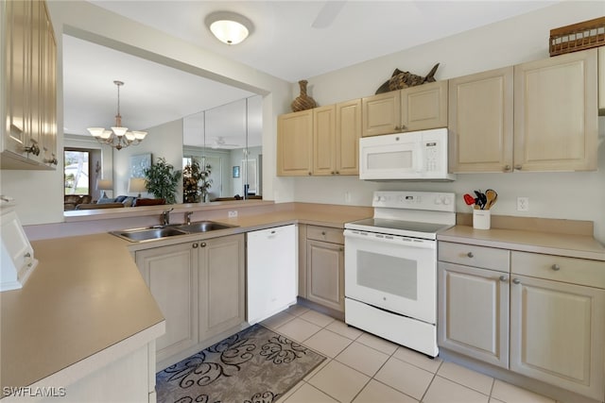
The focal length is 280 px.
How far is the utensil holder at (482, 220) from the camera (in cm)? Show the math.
Edges: (481, 209), (481, 229)
Real size ≈ 15.6 cm
Size in the image = 229 − 209 = 20 px
Depth = focal length × real size ÷ size in the image = 280 × 15.6 ÷ 20 = 218.4 cm
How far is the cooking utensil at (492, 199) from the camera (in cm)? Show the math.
Edges: (490, 189), (489, 209)
Real size ≈ 15.8 cm
Size in the image = √((490 − 489)² + (209 − 189)²) = 20 px
Depth = focal length × real size ÷ size in the image = 280 × 15.8 ÷ 20 = 221.2 cm
